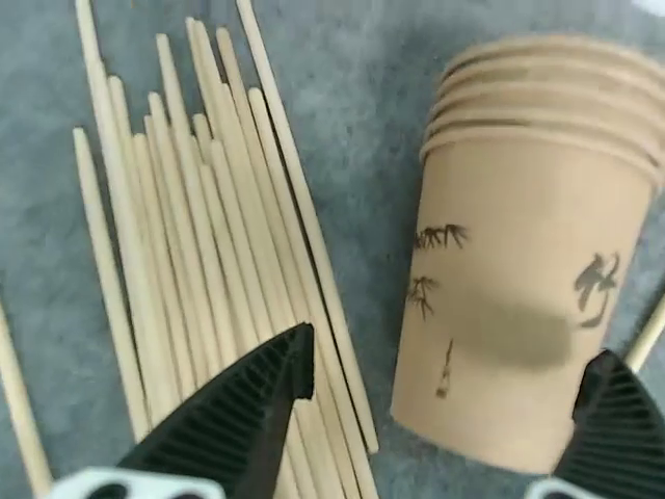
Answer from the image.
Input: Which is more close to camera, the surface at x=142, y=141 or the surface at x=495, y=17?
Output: The surface at x=142, y=141
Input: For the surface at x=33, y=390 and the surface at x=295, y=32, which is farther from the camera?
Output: The surface at x=295, y=32
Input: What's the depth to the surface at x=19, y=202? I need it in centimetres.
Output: 17.4 centimeters
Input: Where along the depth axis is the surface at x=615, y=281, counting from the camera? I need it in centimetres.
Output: 12.8 centimeters
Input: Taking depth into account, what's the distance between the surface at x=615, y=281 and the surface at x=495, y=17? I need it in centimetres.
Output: 13.5 centimeters
